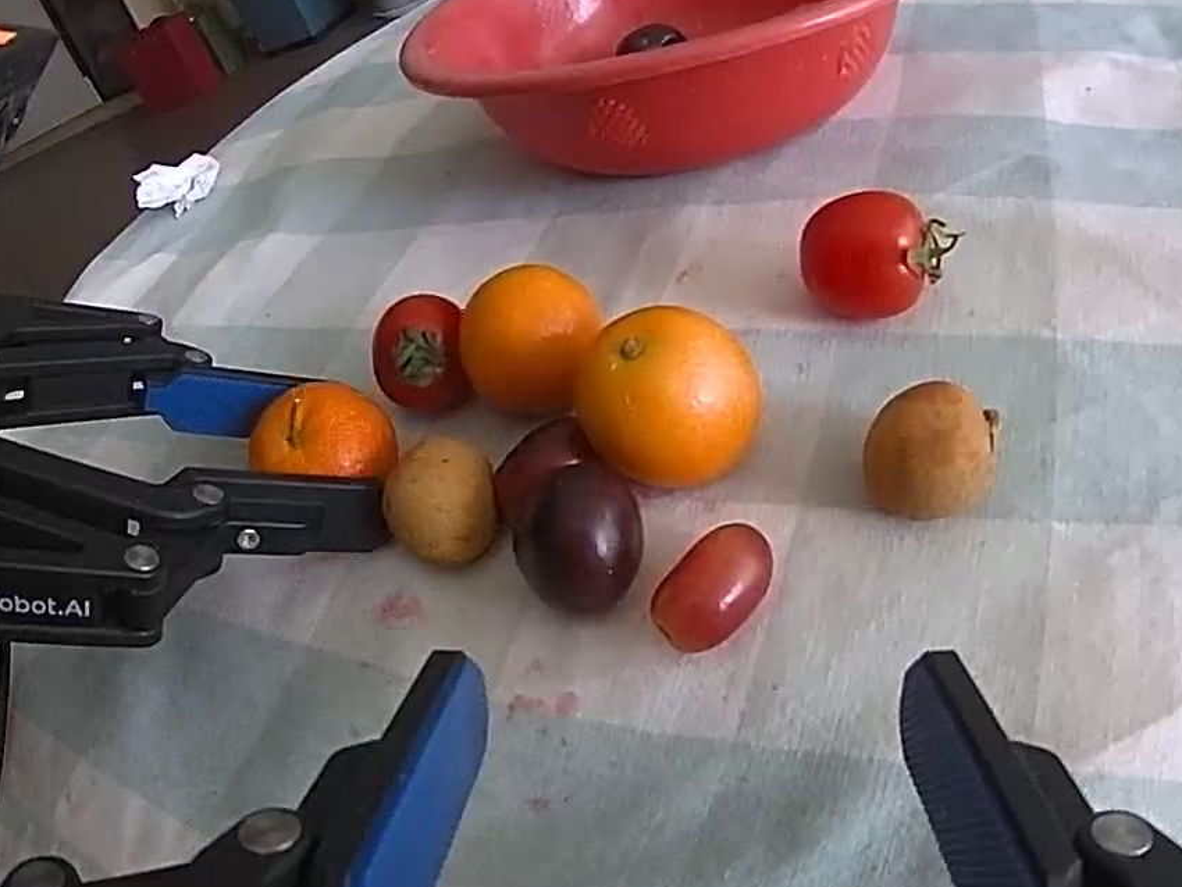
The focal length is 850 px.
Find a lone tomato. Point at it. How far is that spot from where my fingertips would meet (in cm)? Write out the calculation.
Where the fingertips would meet: at (695, 683), depth ≈ 12.9 cm
Lone tomato: at (864, 253), depth ≈ 19.4 cm
Forward = object depth − fingertip depth = 19.4 − 12.9 = 6.5 cm
Right of the fingertips ≈ 4.0 cm
Down from the fingertips ≈ -8.2 cm
Straight-line distance = √(forward² + right² + down²) = √(6.5² + 4.0² + (-8.2)²) = 11.2 cm
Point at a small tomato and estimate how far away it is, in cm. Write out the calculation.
Location: (714, 586)
Edges: (664, 637), (765, 537)
Apparent size = √((765 − 664)² + (637 − 537)²) = 142 px
Real size ≈ 2.7 cm
Depth = focal length × real size ÷ apparent size = 850 × 2.7 ÷ 142 = 16.2 cm
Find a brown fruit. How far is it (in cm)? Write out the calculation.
Location: (928, 449)
Edges: (926, 521), (932, 380)
Apparent size = √((932 − 926)² + (521 − 380)²) = 141 px
Real size ≈ 2.7 cm
Depth = focal length × real size ÷ apparent size = 850 × 2.7 ÷ 141 = 16.3 cm
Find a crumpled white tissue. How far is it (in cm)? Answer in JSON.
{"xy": [180, 178], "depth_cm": 37.4}
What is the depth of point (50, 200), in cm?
225.7
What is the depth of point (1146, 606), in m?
0.142
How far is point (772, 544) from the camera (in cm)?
17.5
